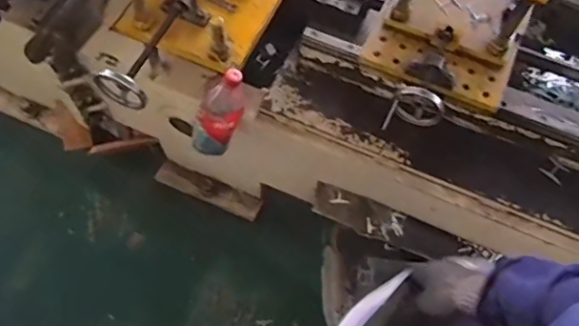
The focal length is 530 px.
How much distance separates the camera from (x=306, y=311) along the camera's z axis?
144.2 cm

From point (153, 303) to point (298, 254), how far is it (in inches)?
16.64

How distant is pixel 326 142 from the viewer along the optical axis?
3.627 feet

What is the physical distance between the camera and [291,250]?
151.9cm

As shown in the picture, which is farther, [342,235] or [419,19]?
[342,235]

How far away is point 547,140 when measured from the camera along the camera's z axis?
1081 mm

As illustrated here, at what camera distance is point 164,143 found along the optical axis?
1.517 meters

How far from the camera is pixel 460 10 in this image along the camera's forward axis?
3.618ft

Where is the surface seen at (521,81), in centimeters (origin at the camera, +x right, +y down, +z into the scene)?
(57.1, -20.1, 130.4)

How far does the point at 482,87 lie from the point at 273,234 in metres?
0.741

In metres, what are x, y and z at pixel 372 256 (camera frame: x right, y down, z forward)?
(0.225, 0.253, 1.429)

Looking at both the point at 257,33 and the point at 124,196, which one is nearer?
the point at 257,33

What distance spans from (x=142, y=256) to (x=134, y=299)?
0.121 m

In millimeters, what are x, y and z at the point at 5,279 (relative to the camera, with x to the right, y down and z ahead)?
(-797, 327, 1484)

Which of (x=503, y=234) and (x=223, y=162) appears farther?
(x=223, y=162)

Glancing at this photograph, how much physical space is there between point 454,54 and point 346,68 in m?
0.223

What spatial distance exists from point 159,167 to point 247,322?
0.521 meters

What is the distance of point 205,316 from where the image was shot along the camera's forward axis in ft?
4.776

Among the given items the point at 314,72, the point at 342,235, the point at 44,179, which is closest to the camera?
the point at 314,72

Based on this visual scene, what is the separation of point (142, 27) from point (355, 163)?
504 mm

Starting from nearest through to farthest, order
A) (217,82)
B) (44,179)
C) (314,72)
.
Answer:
(217,82)
(314,72)
(44,179)

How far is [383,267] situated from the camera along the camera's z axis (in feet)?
4.687

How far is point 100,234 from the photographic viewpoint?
1537 mm
